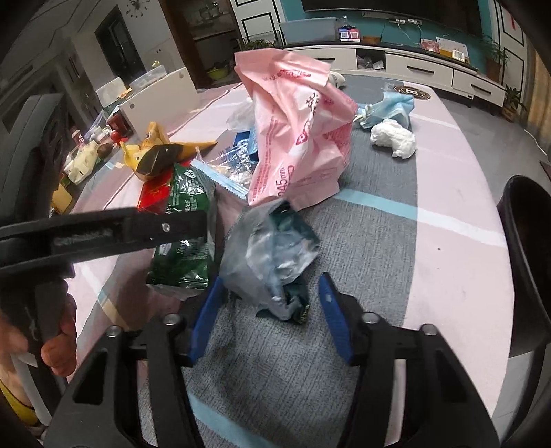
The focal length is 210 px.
- measured depth of the spot at 262,373: 110 millimeters
- depth separation the spot at 193,115 to the spot at 333,71: 942 millimeters
- real distance the spot at 328,195 to the spot at 277,318: 109 millimeters
- the spot at 108,318 camera distance: 154 millimeters
